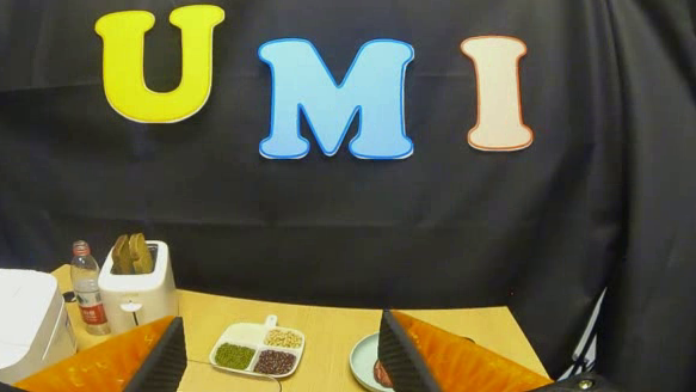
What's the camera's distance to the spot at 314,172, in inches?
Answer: ~32.5in
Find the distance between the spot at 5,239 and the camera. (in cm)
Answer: ~75.3cm
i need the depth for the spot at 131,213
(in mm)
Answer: ~800mm
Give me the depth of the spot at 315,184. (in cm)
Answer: ~83.2cm
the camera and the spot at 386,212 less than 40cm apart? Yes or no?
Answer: no
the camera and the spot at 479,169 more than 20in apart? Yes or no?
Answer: yes
